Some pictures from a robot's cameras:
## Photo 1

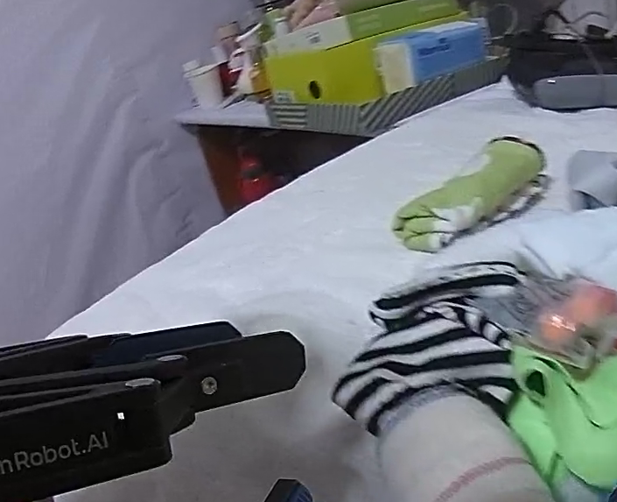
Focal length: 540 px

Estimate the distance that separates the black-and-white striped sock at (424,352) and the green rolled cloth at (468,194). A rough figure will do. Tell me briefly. They're about 15 cm apart.
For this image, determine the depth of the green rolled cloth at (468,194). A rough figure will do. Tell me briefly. I'd say 31 cm.
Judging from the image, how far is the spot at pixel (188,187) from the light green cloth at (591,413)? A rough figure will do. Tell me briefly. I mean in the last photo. 116 cm
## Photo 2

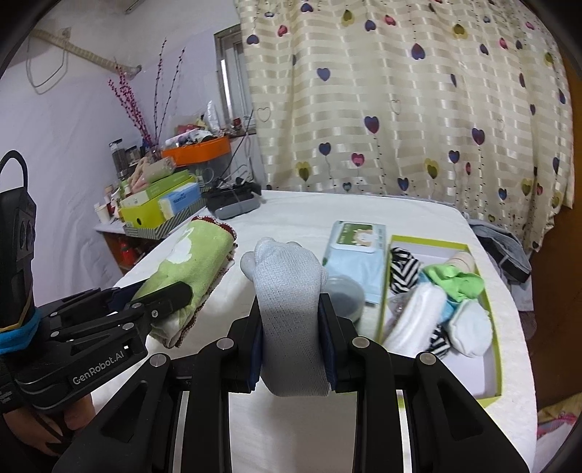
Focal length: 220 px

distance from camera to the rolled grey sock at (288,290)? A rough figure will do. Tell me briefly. Roughly 10 cm.
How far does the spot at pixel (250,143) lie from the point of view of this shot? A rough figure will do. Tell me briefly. Approximately 88 cm.
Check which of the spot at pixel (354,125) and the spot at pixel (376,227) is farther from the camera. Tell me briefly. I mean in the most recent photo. The spot at pixel (354,125) is deeper.
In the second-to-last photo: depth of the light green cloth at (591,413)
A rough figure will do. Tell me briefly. Estimated at 16 cm.
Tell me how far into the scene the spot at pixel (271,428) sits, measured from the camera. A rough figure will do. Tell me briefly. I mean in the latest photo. It's 16 cm away.
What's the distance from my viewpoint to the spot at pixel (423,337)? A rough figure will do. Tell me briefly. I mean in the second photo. 17 cm from the camera.
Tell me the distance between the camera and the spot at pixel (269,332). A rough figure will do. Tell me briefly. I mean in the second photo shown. Approximately 9 cm.
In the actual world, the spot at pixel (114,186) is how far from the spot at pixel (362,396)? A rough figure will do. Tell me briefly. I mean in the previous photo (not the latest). Around 109 cm, point to point.
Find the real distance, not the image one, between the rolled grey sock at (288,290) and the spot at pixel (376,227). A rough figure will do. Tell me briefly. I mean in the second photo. It's about 29 cm.
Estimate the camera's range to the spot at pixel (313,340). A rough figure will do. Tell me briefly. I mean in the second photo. Estimated at 9 cm.
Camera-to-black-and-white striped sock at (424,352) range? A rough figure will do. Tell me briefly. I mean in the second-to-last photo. It's about 19 cm away.
